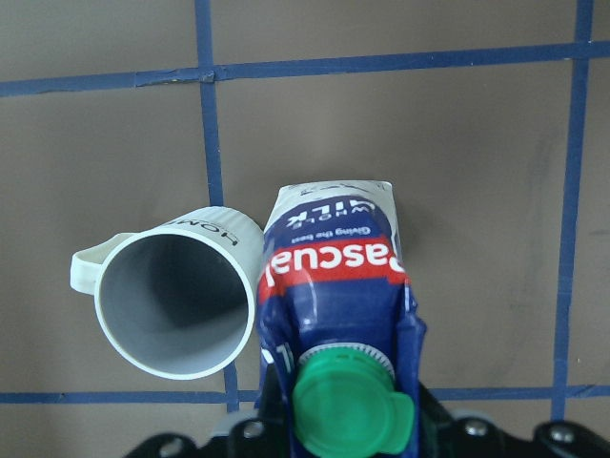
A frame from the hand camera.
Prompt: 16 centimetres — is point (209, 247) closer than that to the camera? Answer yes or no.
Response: No

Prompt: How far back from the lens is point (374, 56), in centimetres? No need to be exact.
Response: 29 centimetres, roughly.

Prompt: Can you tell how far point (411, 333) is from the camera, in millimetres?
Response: Somewhere near 133 millimetres.

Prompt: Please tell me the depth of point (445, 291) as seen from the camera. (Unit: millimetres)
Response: It's roughly 317 millimetres from the lens.

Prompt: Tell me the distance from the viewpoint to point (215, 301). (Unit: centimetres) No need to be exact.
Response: About 33 centimetres from the camera.

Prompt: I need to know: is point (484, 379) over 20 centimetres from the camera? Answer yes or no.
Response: Yes

